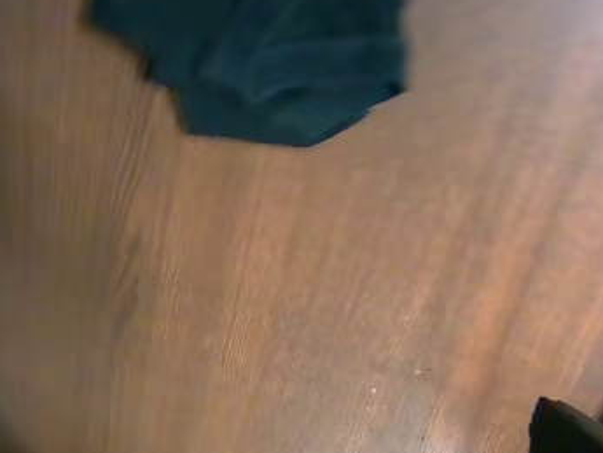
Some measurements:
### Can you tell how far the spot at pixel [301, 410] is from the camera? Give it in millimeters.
413 mm

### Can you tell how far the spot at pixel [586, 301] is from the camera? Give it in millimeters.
354 mm

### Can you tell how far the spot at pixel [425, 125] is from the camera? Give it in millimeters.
332 mm

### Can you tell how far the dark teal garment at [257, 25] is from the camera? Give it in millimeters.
292 mm

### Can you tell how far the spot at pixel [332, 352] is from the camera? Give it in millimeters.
392 mm

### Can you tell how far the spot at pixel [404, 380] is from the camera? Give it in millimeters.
391 mm

